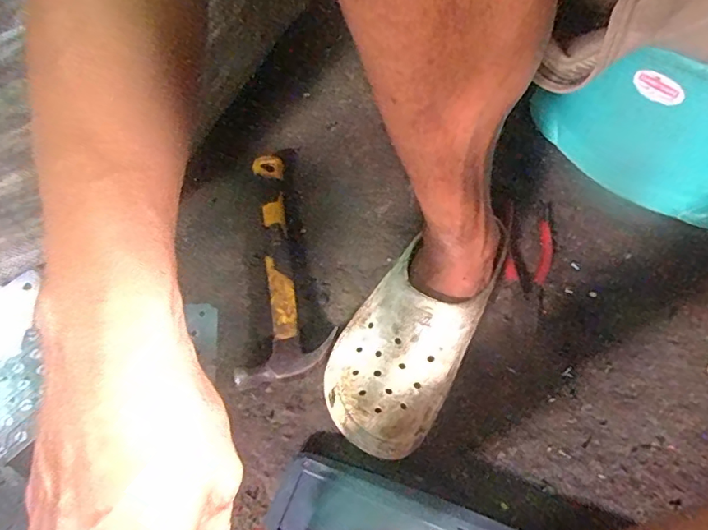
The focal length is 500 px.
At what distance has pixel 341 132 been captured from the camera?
0.651 metres

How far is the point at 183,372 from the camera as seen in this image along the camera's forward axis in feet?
0.667

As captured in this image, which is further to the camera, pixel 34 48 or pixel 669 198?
pixel 669 198

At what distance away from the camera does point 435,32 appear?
22.8cm

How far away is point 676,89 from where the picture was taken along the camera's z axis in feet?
1.525

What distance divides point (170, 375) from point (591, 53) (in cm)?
34.3

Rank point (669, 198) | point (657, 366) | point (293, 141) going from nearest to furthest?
point (657, 366)
point (669, 198)
point (293, 141)

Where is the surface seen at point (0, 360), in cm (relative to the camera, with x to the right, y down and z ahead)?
(-33.0, 8.9, 47.0)

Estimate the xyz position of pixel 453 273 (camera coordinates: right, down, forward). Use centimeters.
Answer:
(8.3, 0.7, 41.9)

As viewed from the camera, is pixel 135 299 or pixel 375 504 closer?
pixel 135 299

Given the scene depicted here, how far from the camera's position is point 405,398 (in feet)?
1.359

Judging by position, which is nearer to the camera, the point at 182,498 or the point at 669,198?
the point at 182,498

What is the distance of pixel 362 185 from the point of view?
23.71 inches

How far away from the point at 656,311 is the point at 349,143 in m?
0.393

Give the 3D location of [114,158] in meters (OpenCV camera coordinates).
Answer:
(-0.100, -0.044, 0.213)

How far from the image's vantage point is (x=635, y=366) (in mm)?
469

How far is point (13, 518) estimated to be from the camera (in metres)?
0.405

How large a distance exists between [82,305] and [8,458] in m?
0.339

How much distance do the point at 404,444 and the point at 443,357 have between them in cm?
7.9

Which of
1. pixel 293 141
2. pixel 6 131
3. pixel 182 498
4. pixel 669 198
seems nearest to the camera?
pixel 182 498

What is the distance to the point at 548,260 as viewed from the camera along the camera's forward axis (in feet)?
1.715

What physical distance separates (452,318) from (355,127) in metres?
0.331

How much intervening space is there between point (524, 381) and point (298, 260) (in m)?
0.259
